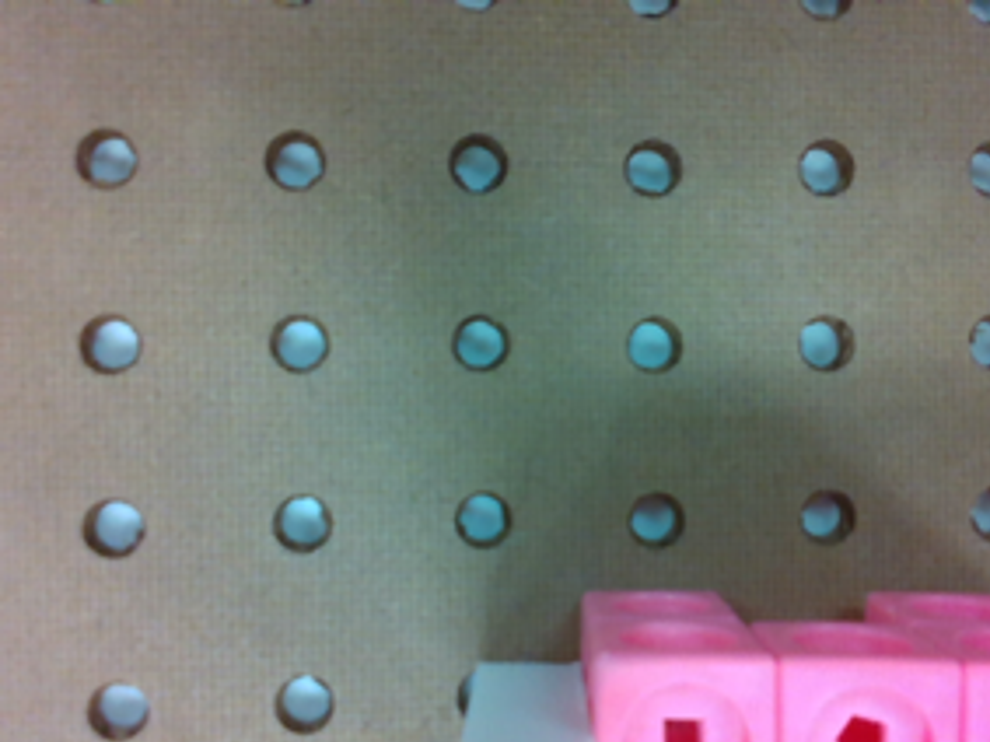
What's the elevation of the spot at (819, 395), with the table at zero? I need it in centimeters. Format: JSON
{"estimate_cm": 0.0}
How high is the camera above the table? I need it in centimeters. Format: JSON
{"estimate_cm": 15.4}
